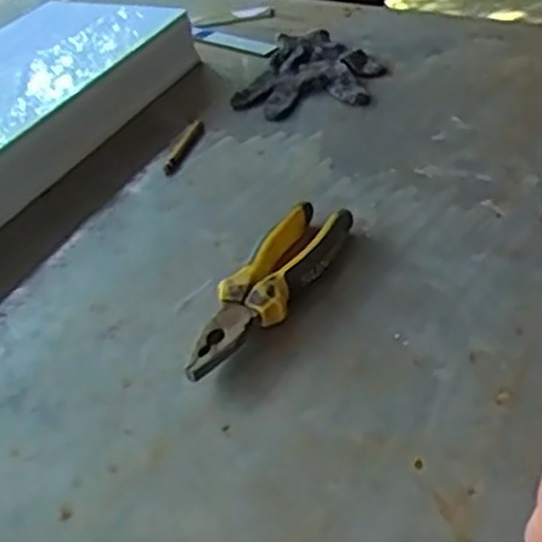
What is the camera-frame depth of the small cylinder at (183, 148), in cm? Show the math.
Edges: (201, 121), (164, 174)
Physical size across the view ≈ 6.4 cm
Apparent size = √((201 − 164)² + (174 − 121)²) = 65 px
Focal length ≈ 780 px
Depth = focal length × physical size ÷ apparent size = 780 × 6.4 ÷ 65 = 76.8 cm
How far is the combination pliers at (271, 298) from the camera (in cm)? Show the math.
Edges: (344, 208), (185, 375)
Physical size across the view ≈ 16.7 cm
Apparent size = √((344 − 185)² + (375 − 208)²) = 231 px
Depth = focal length × physical size ÷ apparent size = 780 × 16.7 ÷ 231 = 56.4 cm
